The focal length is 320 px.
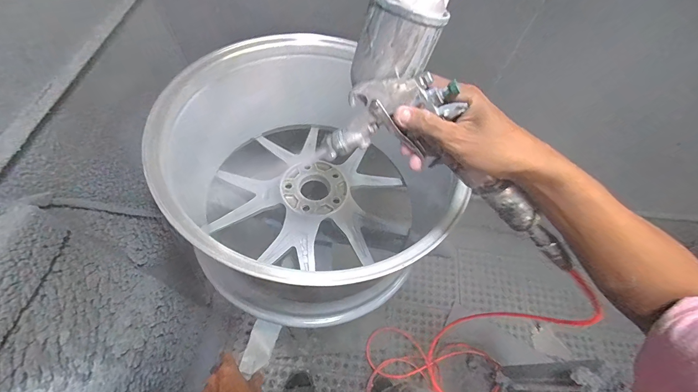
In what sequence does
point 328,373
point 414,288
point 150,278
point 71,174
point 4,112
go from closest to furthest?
point 4,112, point 71,174, point 150,278, point 328,373, point 414,288

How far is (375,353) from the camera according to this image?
129.8cm

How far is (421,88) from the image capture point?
0.305 metres

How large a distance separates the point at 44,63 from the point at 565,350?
1.784m

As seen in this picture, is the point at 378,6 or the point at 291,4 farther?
the point at 291,4

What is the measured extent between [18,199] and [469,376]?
144.8 cm

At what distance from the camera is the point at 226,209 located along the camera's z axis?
0.796m

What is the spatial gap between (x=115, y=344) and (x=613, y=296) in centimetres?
91.2

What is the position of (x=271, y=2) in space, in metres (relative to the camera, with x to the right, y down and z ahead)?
(-0.171, -0.429, 0.718)

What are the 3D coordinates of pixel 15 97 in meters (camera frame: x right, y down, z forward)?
(-0.510, -0.151, 0.496)

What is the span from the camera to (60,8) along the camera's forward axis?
0.541 meters

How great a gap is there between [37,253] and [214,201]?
1.072 ft

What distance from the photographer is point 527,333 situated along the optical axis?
1.379 meters

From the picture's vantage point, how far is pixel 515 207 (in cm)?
33.7

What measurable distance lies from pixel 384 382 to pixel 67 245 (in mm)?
1123

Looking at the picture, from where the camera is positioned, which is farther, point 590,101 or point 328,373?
point 328,373

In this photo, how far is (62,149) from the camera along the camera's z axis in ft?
1.928

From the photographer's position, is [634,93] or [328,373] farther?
[328,373]

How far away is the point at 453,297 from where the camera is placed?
4.800 feet

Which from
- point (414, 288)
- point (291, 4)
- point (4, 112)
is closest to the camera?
point (4, 112)

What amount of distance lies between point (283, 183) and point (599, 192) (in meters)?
0.543

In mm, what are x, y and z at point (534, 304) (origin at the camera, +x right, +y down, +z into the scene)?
(863, 507, 1510)

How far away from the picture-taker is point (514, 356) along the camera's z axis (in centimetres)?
140.1
